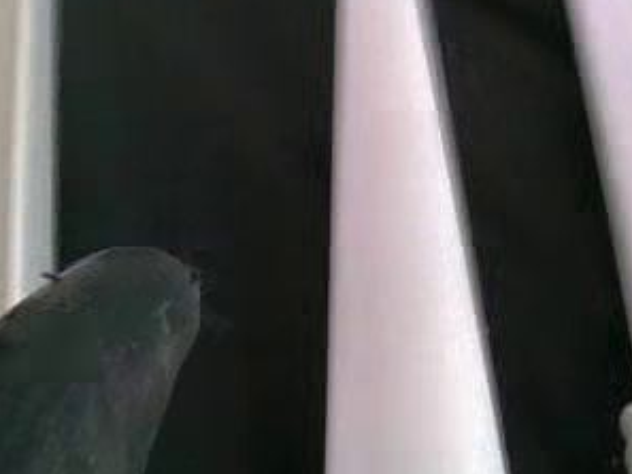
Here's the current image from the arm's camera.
Please compare pixel 492,94 and pixel 86,300 and say which is nearer to the camera.
Answer:
pixel 86,300
In this photo, does pixel 556,258 lie less than 10 centimetres from the point the shot was taken from? Yes or no?
Answer:
no
What depth would a depth sensor at the camera report for pixel 90,283? Answer in cm. Don't use digits.
Answer:
nine centimetres
Depth reading at pixel 154,353? Answer in cm. Don't use digits.
Answer:
nine centimetres
